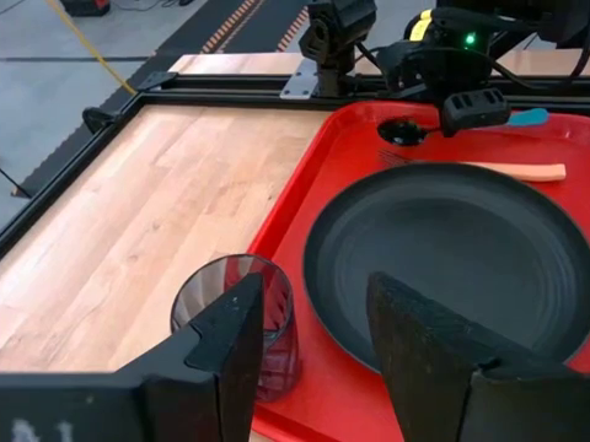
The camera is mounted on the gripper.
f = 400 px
**Question:** Point to the cup.
**Answer:** (279, 352)

**Question:** distance from camera to the spot at pixel (545, 167), in m?
**Answer:** 0.449 m

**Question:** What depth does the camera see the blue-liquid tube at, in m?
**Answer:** There isn't a blue-liquid tube in this view.

**Question:** The spot at pixel (349, 50) nearer to the lens than the plate seen at (461, 257)? (yes/no)
**Answer:** No

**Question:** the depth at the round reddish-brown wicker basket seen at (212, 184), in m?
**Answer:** This photo doesn't show any round reddish-brown wicker basket.

